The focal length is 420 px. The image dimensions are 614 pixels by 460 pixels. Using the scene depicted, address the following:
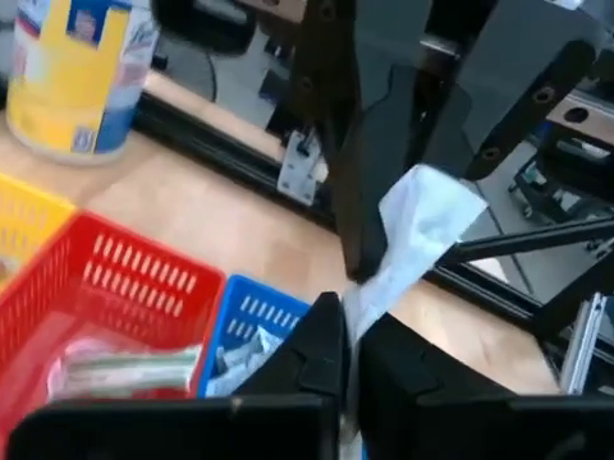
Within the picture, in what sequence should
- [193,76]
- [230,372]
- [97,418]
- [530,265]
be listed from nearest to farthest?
[97,418]
[230,372]
[193,76]
[530,265]

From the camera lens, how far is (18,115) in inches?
14.03

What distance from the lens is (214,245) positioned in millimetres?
408

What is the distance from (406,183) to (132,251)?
0.820 ft

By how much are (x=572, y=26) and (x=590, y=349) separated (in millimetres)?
577

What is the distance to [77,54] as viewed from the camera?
1.055 ft

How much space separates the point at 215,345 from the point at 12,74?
296mm

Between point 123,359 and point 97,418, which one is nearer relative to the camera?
point 97,418

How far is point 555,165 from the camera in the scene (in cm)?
15.6

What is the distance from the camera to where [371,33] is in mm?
102

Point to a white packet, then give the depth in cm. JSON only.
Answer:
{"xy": [417, 230], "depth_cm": 8.2}

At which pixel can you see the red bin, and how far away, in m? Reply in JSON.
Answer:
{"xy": [105, 307], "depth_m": 0.295}

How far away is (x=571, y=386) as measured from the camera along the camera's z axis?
529 mm

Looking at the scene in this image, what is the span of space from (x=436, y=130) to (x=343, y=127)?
0.033 m

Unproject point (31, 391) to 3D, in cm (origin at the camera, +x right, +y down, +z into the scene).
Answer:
(-16.0, 9.4, 23.3)

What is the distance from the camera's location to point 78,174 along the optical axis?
38.3cm

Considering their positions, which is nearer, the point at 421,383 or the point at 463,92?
the point at 421,383

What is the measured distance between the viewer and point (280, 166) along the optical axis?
557 mm

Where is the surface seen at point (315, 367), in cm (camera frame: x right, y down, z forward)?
(0.1, 2.2, 6.6)
